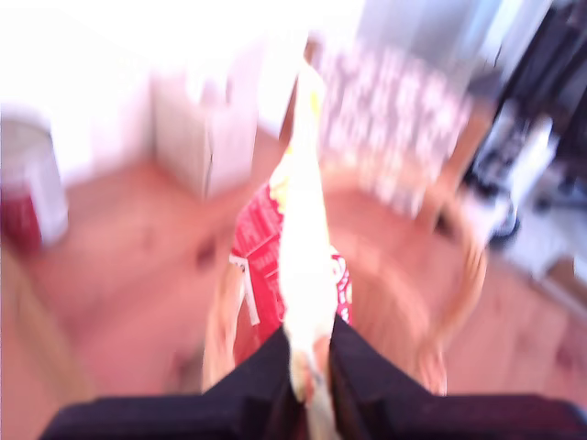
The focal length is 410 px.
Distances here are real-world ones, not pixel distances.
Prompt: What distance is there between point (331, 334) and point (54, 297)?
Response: ~41.7 cm

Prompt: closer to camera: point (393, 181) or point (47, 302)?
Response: Point (47, 302) is the nearer one.

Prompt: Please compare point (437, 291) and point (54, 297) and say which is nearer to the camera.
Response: Point (54, 297) is nearer the lens.

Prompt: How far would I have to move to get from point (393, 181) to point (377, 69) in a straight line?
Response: Just about 17.4 cm.

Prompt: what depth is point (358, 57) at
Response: Point (358, 57) sits about 64.2 cm away.

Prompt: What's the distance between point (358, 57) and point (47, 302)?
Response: Straight line: 53.1 cm.

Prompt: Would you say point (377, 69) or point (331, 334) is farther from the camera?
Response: My answer is point (377, 69).

